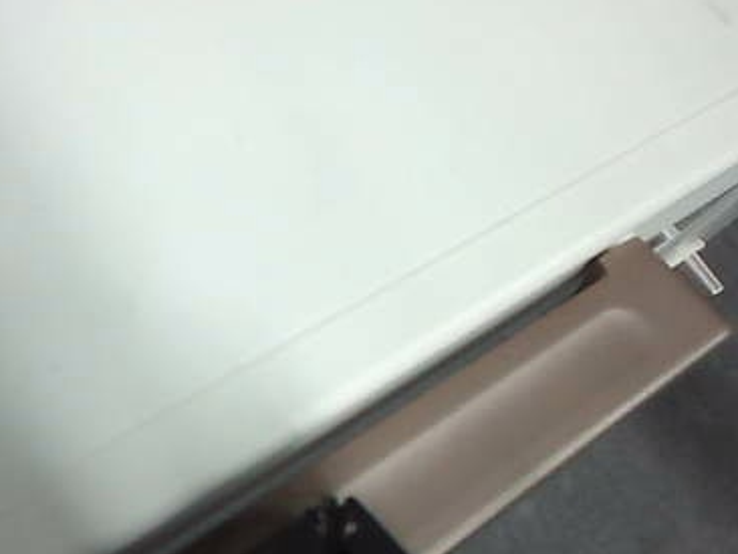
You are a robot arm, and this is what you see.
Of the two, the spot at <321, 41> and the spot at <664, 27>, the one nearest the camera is the spot at <321, 41>.
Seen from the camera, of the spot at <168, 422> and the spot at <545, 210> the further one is the spot at <545, 210>.
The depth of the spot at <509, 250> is 160 mm.
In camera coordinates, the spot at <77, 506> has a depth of 120 mm.
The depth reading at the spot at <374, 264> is 151 mm.
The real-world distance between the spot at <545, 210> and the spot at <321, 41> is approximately 51 mm.
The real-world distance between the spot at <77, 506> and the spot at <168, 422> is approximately 17 mm.
